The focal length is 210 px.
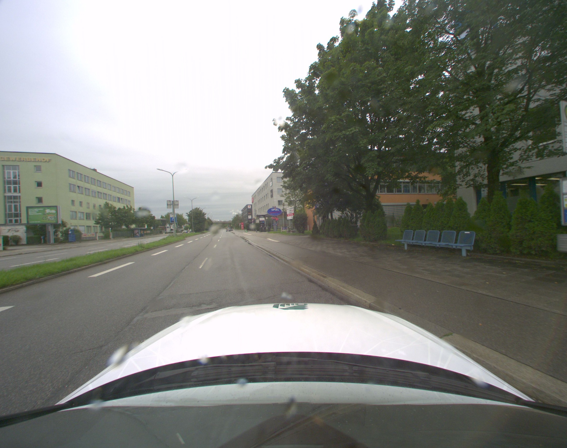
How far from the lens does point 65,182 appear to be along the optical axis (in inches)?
1913

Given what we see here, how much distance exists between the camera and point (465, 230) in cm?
675

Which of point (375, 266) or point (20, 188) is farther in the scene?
point (20, 188)

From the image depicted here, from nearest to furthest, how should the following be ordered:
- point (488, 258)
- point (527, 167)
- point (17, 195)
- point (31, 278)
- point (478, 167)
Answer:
point (488, 258), point (31, 278), point (478, 167), point (527, 167), point (17, 195)

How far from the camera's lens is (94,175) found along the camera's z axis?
196 ft

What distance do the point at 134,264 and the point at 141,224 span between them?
77823 mm

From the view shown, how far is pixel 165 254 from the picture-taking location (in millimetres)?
13124

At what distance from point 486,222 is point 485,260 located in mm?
1168

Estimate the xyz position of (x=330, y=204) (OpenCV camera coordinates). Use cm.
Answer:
(364, -148, 1788)

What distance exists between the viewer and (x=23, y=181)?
4438 centimetres

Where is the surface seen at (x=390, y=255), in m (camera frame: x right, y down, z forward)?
(3.84, 1.21, 7.91)

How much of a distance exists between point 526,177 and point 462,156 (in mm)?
9300

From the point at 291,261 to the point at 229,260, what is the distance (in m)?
3.22

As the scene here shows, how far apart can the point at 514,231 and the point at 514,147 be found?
101 inches

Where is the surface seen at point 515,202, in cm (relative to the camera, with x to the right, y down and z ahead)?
(601, -51, 557)

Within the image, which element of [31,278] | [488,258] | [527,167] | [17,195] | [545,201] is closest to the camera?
[545,201]

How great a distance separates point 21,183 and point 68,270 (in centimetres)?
6573

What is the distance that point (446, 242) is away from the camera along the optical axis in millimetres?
7166

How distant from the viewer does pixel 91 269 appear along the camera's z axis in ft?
28.4

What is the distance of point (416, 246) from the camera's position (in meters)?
8.58

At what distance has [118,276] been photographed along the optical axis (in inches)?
282

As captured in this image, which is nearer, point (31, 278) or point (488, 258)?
point (488, 258)

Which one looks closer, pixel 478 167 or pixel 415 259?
pixel 415 259
